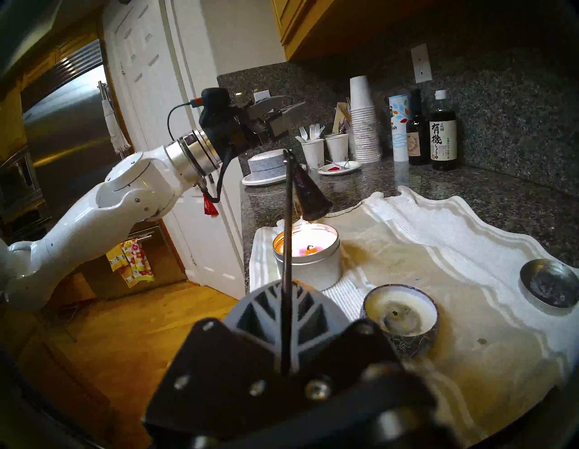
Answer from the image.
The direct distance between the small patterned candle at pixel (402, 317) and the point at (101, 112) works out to 208.5cm.
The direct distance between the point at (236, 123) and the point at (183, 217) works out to 134.2cm.
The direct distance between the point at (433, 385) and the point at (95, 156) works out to 215.1cm.
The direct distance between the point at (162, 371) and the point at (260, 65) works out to 166.4cm.
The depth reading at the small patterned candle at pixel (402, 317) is 16.8cm.
